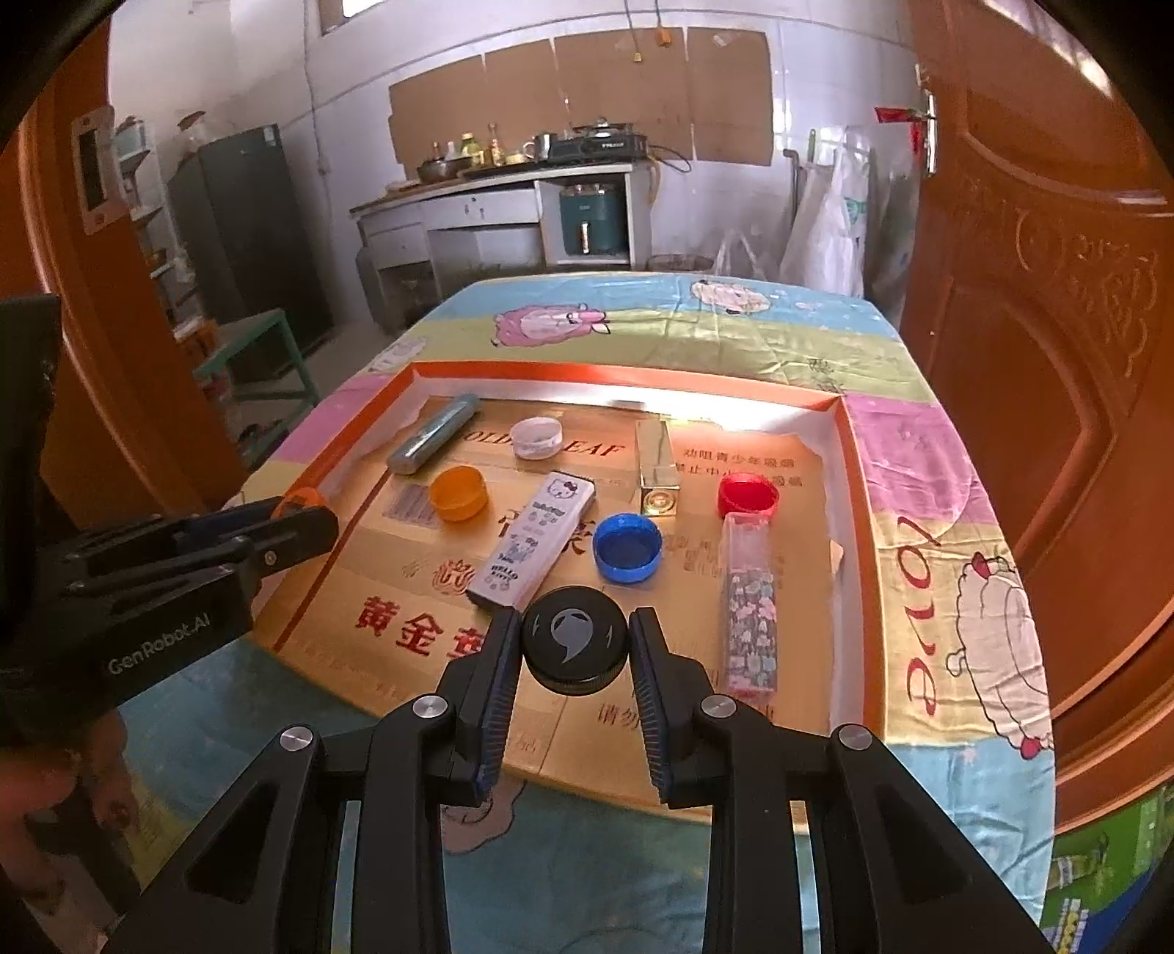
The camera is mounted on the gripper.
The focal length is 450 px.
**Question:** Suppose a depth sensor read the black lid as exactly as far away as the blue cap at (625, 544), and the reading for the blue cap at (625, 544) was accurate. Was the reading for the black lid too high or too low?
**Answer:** too high

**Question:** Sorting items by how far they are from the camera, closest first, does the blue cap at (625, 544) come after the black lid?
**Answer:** yes

